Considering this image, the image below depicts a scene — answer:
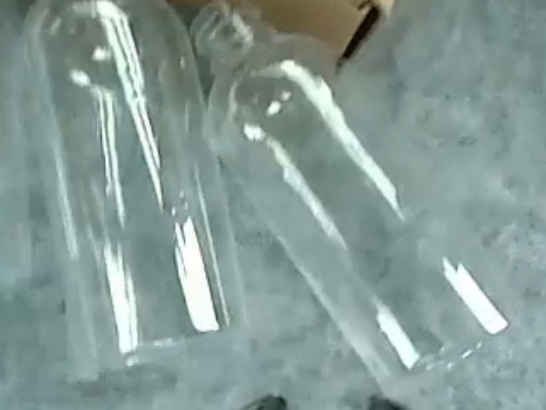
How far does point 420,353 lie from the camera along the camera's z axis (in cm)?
21.1

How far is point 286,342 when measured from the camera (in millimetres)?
207

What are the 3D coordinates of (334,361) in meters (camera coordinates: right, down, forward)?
(0.017, 0.043, 0.207)

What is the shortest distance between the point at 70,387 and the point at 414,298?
0.095 meters

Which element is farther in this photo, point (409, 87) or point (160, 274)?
point (409, 87)

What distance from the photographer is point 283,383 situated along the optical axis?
8.02 inches

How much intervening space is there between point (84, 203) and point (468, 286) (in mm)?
109

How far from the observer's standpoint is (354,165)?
0.223 metres

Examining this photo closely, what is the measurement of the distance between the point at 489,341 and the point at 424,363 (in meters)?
0.021

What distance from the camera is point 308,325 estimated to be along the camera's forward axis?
0.685ft

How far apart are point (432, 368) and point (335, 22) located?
9.8cm

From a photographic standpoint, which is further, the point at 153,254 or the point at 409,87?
the point at 409,87

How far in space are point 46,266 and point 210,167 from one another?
0.050 m

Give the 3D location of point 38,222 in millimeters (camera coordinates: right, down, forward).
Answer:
(-61, 5, 206)

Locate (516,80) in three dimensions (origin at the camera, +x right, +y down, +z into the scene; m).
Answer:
(0.077, -0.039, 0.242)

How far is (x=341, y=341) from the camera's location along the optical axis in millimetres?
209

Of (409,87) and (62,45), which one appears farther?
(409,87)

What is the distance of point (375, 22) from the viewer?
206 millimetres

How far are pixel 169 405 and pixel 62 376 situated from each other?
27mm

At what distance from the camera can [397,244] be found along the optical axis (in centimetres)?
21.8

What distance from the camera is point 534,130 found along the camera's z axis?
23.8 centimetres
